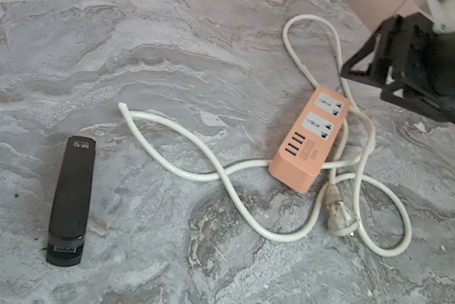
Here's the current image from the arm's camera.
If the orange power strip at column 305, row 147 slid sideways at a constant speed, which way, right or left, would get it out of the photo sooner?
Answer:
right
With pixel x increasing to the right, is the image centre's x minus the orange power strip's x-coordinate positive or negative?
Answer:
negative
